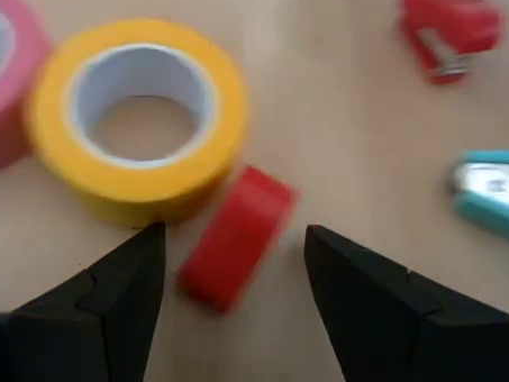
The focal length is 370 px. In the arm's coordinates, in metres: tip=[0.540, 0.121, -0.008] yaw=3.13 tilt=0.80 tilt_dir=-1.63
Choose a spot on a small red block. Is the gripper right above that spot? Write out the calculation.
Small red block: pixel (234, 238)
Going straight down, the gripper lands at: (240, 240)
Offset right in the picture ≈ -0.005 m
Offset up in the picture ≈ -0.004 m
Picture right, in the arm's axes = (cos(yaw), sin(yaw)) = (cos(3.13), sin(3.13)) = (-1.000, 0.012)
Picture up, in the arm's axes = (-sin(yaw), cos(yaw)) = (-0.012, -1.000)
Move = offset right × picture right + offset up × picture up = -0.005 × (-1.000, 0.012) + (-0.004) × (-0.012, -1.000) = (0.005, 0.004) m
Goal = tip + move = (0.540, 0.121) + (0.005, 0.004) = (0.545, 0.125) m
Length of the move = √(0.005² + 0.004²) = 0.006 m
Lined up (within 0.02 m)? 0.006 < 0.02, so yes
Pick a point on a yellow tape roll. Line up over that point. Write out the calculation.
Yellow tape roll: pixel (142, 119)
Going straight down, the gripper lands at: (240, 240)
Offset right in the picture ≈ -0.032 m
Offset up in the picture ≈ 0.040 m
Picture right, in the arm's axes = (cos(yaw), sin(yaw)) = (cos(3.13), sin(3.13)) = (-1.000, 0.012)
Picture up, in the arm's axes = (-sin(yaw), cos(yaw)) = (-0.012, -1.000)
Move = offset right × picture right + offset up × picture up = -0.032 × (-1.000, 0.012) + 0.040 × (-0.012, -1.000) = (0.032, -0.040) m
Goal = tip + move = (0.540, 0.121) + (0.032, -0.040) = (0.572, 0.081) m
Length of the move = √(0.032² + (-0.040)²) = 0.051 m
Lined up before moving (within 0.02 m)? 0.051 ≥ 0.02, so no
